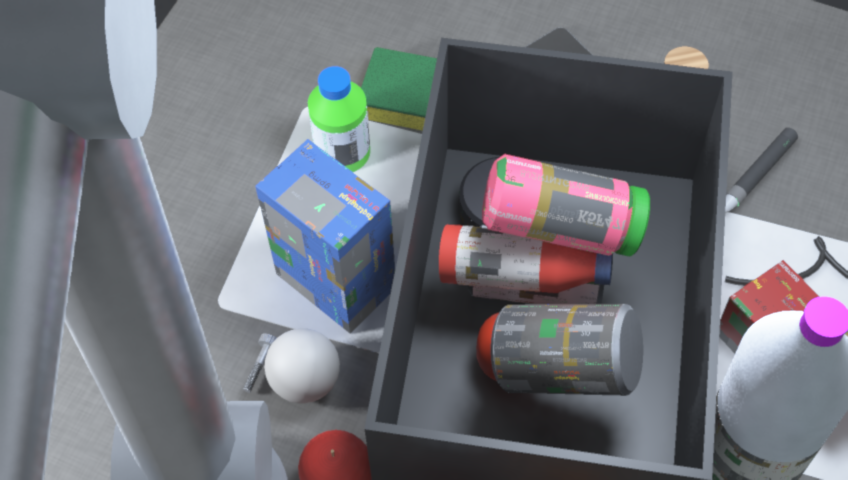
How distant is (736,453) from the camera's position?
984 mm

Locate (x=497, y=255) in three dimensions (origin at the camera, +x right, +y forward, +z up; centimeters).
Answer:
(6.3, 110.3, -1.3)

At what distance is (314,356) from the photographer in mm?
1117

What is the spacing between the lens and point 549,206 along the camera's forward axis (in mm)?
1052

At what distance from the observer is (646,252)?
1231 millimetres

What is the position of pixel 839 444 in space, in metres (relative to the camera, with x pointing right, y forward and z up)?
(0.368, 1.134, -0.181)

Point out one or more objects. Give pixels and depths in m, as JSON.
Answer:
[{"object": "box", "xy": [329, 234], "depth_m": 1.066}]

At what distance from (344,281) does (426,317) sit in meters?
0.121

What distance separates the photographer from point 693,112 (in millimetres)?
1178

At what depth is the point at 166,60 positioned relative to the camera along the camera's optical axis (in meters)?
1.363

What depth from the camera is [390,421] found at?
1085 mm

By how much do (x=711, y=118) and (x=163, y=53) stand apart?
58.0cm

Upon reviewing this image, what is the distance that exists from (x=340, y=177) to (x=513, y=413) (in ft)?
0.867

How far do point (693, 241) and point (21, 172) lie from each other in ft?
2.511

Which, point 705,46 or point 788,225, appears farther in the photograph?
point 705,46

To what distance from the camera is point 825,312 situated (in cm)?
85.3

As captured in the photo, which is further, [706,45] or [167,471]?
[706,45]

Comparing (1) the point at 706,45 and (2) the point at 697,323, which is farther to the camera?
(1) the point at 706,45
